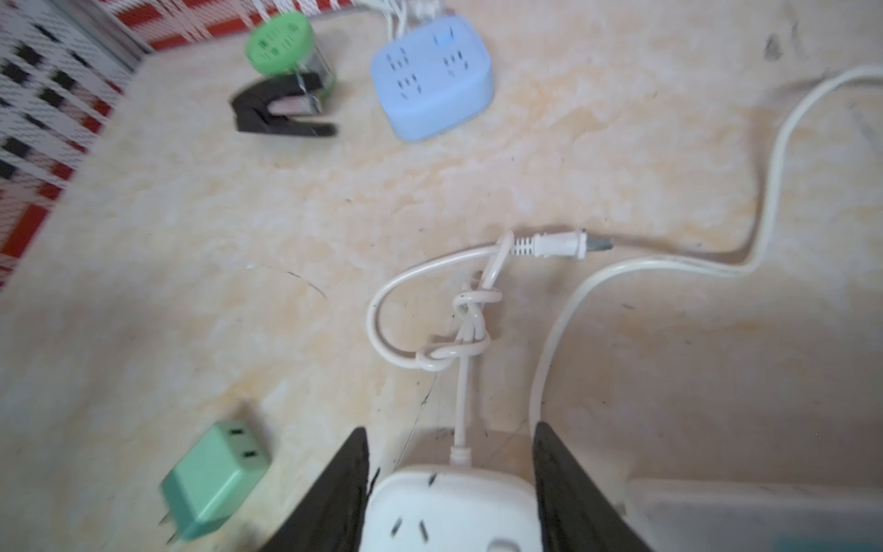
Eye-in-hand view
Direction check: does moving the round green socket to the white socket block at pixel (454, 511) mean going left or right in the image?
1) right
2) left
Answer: 1
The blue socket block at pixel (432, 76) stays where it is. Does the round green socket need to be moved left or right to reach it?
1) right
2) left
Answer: 1
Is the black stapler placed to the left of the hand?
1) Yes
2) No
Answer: 1
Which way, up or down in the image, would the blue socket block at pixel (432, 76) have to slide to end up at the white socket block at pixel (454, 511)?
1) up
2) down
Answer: 2
